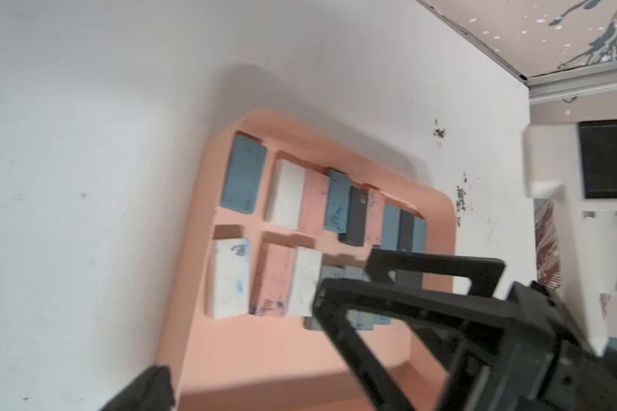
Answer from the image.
Centering the claw on the salmon-pink storage box located at <272, 398> means moving it 6.7 cm to the left and 18.3 cm down.
The left/right displacement of the speckled pink eraser located at <272, 291> relative to the tool tip is 6.6 cm to the left.
The distance between the lens and the speckled pink eraser located at <272, 291> is 28.0 cm.
From the hand's current position, the speckled blue eraser located at <247, 158> is to the left.
